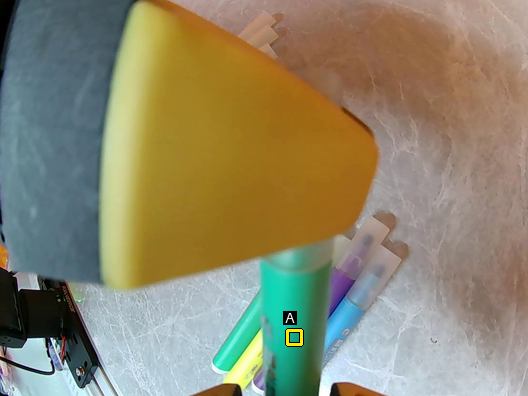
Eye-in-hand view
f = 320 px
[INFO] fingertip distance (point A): 34 mm
